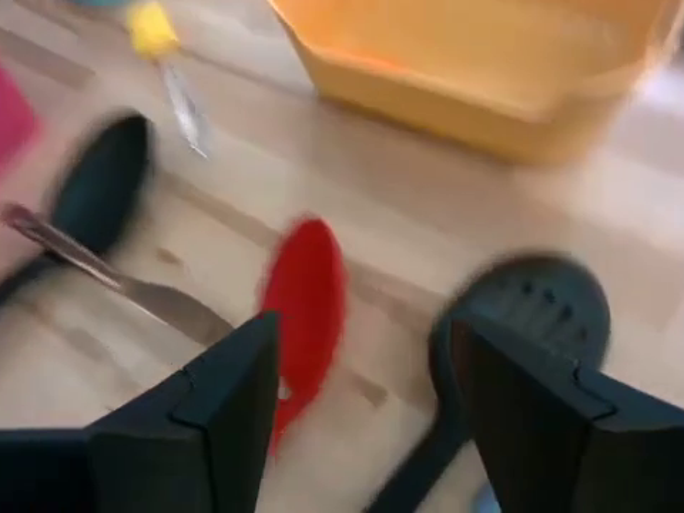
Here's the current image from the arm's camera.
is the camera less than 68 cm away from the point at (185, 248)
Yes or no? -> yes
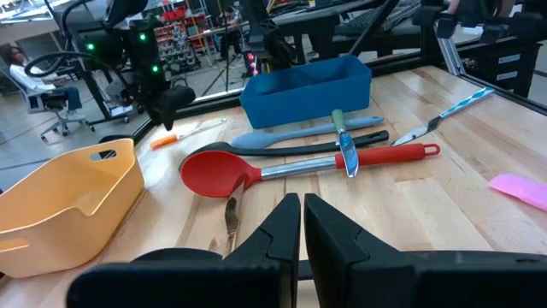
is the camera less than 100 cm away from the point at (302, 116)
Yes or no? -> yes
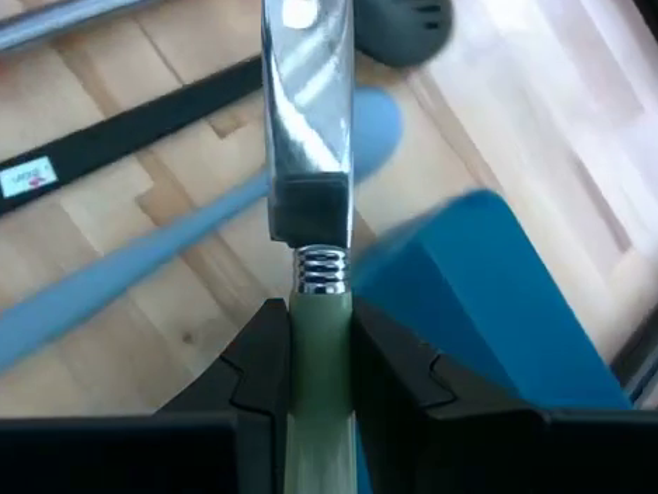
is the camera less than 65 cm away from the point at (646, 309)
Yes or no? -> yes
